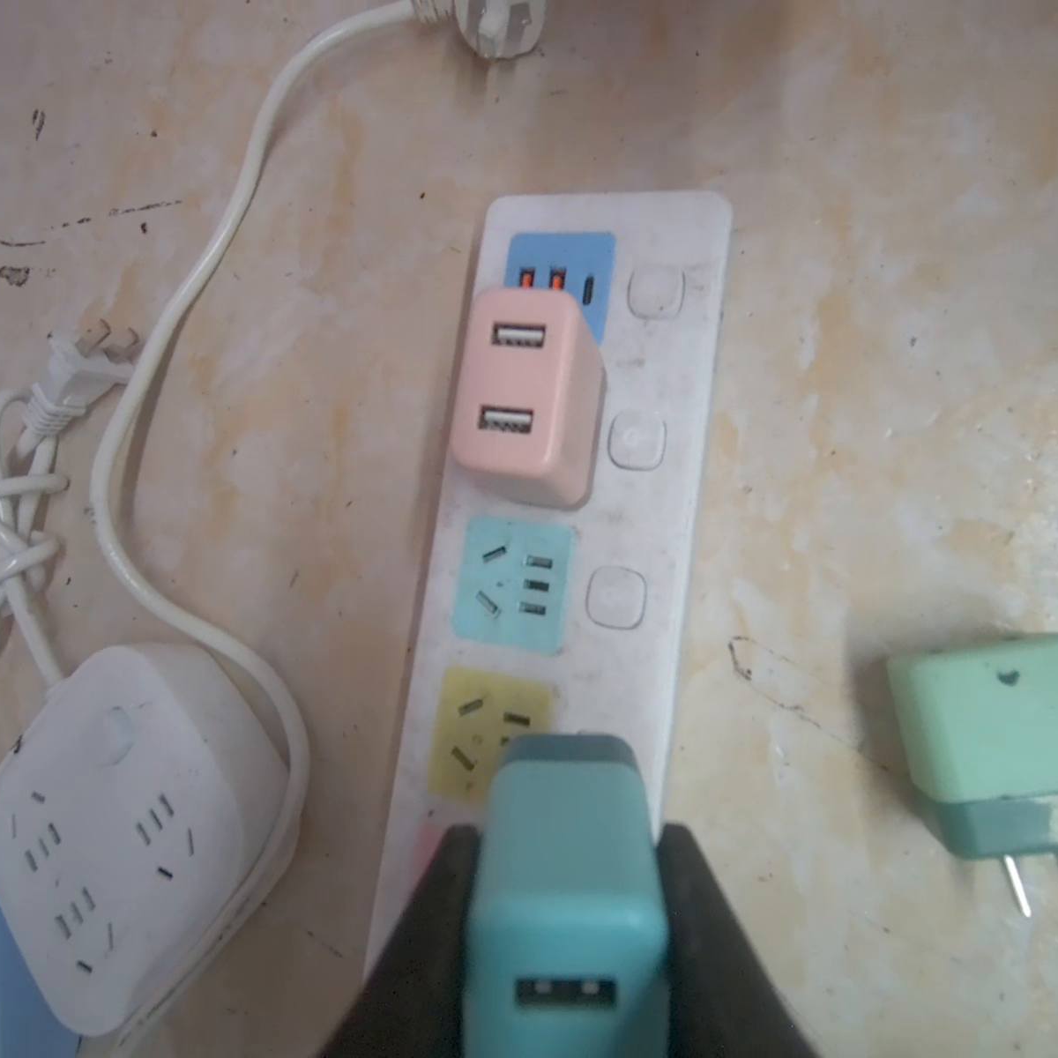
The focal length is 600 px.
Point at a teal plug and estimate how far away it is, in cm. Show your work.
Location: (563, 879)
Edge pixels: (472, 896), (662, 896)
Span in pixels = 662 - 472 = 190 px
True span ≈ 2.4 cm
Depth = focal length * true span / span in pixels = 600 * 2.4 / 190 = 7.6 cm
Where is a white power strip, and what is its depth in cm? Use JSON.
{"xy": [662, 513], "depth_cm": 16.5}
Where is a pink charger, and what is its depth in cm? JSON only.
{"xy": [523, 403], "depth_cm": 12.9}
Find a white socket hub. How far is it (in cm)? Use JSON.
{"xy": [121, 824], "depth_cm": 19.7}
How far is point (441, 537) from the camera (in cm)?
18.1
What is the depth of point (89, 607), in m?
0.251
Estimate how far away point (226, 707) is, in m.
0.210
